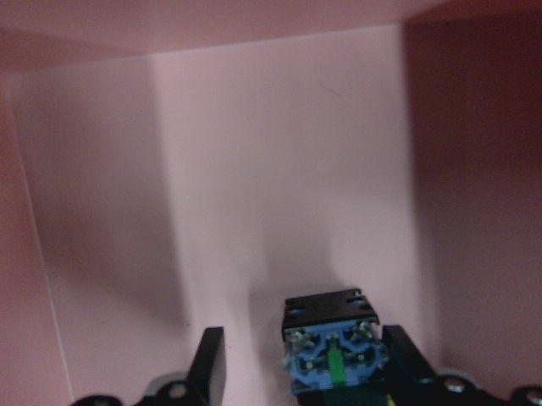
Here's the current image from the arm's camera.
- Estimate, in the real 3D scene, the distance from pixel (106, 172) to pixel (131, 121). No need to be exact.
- 2 cm
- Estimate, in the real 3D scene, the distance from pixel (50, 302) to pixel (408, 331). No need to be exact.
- 15 cm
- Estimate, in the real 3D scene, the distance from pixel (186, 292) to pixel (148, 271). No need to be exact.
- 2 cm
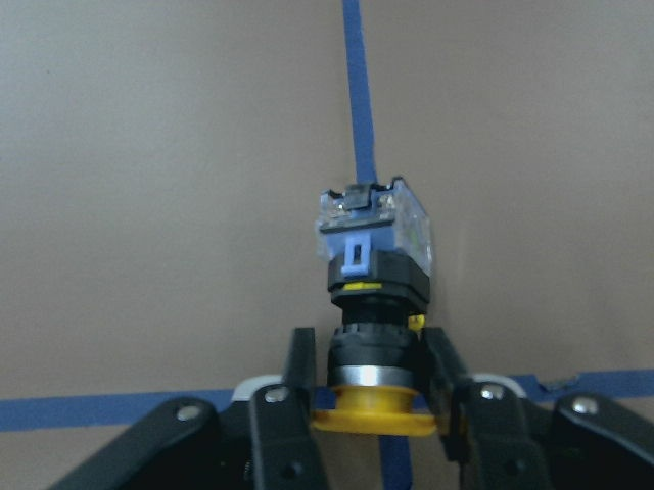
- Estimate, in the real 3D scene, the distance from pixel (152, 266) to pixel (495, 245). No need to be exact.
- 13 cm
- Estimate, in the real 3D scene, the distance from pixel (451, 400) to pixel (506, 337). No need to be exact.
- 7 cm
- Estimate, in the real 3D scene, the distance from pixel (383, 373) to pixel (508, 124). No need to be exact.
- 14 cm
